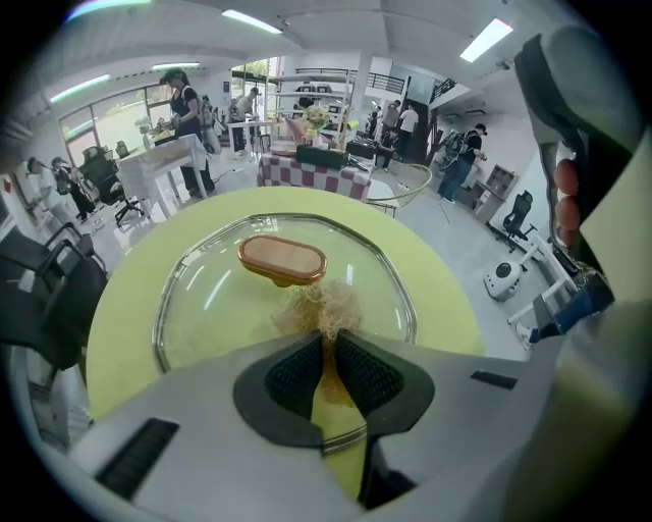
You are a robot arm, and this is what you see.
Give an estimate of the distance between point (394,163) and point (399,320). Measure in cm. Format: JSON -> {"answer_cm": 468.4}
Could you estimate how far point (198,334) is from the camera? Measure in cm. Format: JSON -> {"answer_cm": 12.1}
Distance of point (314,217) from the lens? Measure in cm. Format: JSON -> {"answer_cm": 27.2}
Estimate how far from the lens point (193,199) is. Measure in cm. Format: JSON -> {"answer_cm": 155.2}
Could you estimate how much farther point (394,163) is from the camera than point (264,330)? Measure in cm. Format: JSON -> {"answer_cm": 348.9}
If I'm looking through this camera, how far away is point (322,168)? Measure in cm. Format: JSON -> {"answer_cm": 72.1}
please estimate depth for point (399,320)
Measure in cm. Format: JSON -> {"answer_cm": 17.0}
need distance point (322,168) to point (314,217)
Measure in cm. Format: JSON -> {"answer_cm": 58.7}
